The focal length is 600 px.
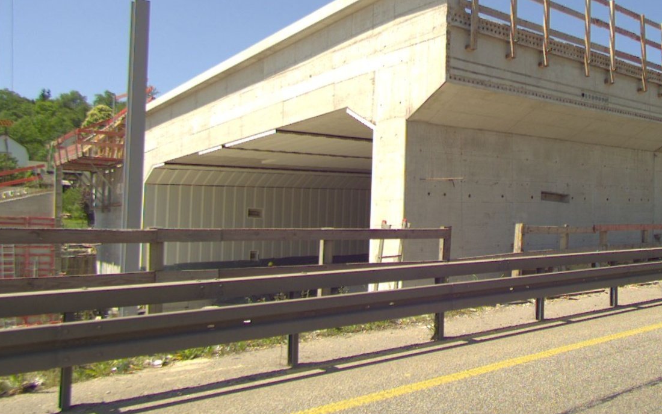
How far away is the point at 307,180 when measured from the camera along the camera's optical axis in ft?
97.6

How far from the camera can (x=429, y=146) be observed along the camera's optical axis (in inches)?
482

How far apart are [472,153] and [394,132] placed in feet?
6.57

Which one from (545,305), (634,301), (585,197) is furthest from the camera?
(585,197)

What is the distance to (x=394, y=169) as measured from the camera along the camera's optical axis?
12.2 meters

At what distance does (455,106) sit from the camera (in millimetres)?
11956

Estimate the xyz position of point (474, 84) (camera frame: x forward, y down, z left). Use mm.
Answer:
(11436, -2304, -2804)

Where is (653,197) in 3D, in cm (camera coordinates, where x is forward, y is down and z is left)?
(1736, -29, -990)

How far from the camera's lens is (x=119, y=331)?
19.7m

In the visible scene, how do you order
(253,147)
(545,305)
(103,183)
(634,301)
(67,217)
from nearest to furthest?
(545,305) → (634,301) → (253,147) → (67,217) → (103,183)

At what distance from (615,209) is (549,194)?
2751 millimetres

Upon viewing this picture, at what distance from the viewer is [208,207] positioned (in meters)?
27.5

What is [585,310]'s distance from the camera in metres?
8.76

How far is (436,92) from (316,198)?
19.5m

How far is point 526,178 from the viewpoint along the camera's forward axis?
14056 millimetres

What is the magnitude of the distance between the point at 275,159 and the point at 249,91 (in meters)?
5.20

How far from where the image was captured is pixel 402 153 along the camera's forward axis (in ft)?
39.4

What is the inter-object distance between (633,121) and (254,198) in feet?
58.9

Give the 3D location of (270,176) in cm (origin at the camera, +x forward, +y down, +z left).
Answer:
(2824, -138, 275)

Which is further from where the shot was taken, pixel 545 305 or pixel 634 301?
pixel 634 301

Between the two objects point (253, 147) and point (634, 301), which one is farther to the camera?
point (253, 147)

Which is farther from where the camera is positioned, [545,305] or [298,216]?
[298,216]

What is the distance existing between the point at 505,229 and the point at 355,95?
14.8 feet
